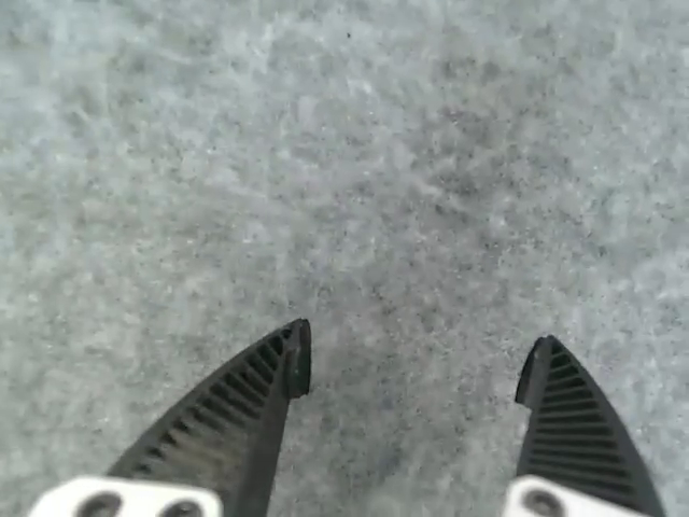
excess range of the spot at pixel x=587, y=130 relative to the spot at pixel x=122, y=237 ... 3 centimeters
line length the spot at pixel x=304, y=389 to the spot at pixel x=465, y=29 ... 12 centimeters
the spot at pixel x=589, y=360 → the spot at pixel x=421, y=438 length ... 6 centimeters
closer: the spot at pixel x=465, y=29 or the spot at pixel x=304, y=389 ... the spot at pixel x=304, y=389
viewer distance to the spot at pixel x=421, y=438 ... 14 centimeters
